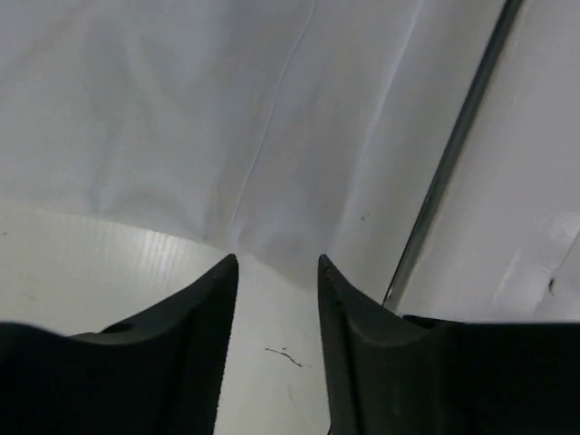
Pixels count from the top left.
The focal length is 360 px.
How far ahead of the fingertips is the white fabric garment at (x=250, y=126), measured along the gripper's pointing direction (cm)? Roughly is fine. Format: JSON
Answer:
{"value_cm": 12}
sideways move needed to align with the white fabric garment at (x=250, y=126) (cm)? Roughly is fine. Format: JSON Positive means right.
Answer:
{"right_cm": -2}
